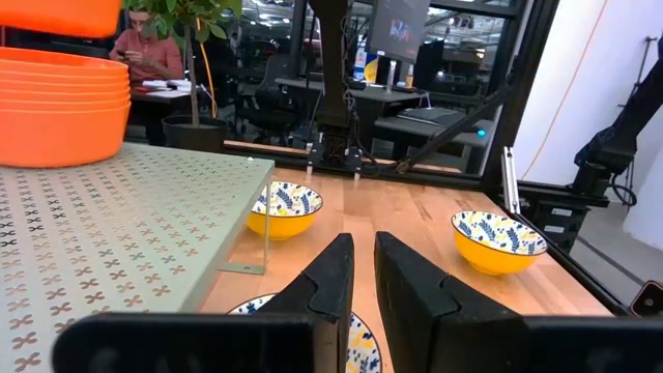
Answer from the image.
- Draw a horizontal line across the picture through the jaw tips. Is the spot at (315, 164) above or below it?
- Above.
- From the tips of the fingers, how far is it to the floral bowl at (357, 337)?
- 0.173 metres.
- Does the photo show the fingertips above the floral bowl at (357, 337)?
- Yes.
